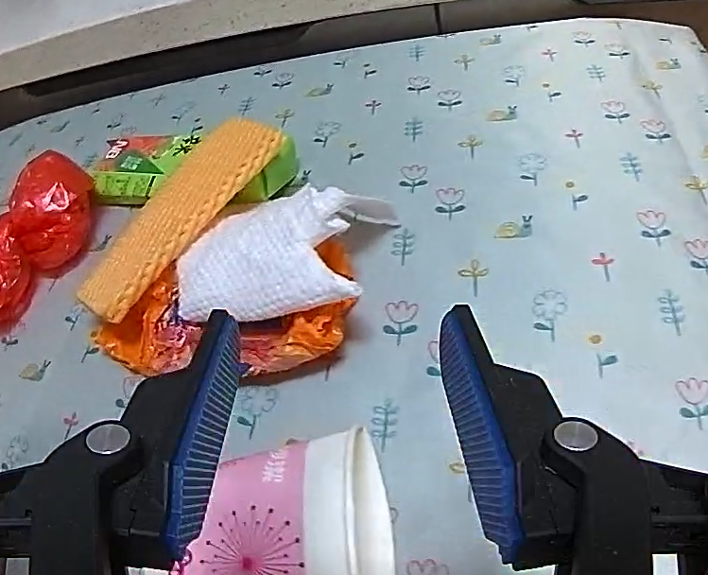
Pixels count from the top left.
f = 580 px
So is the spot at pixel (405, 394) further from the camera than 10 centimeters, would you say?
=> Yep
What's the spatial distance between the spot at pixel (499, 295) and the spot at pixel (405, 394)? Round it.
=> It's about 6 centimeters.
How far does the spot at pixel (272, 496) lie from the point of view of this shot? Round it.
=> Roughly 19 centimeters from the viewpoint.
How far does the camera sit from the spot at pixel (304, 438)? Round it.
=> That's 24 centimeters.
Distance of the spot at pixel (389, 27) from the lens? Round it.
=> Depth: 44 centimeters.
From the camera, how far is the spot at pixel (217, 378)? Round it.
=> Its depth is about 11 centimeters.
Is it the spot at pixel (435, 69) or the spot at pixel (499, 295) that's farther from the camera?
=> That's the spot at pixel (435, 69).
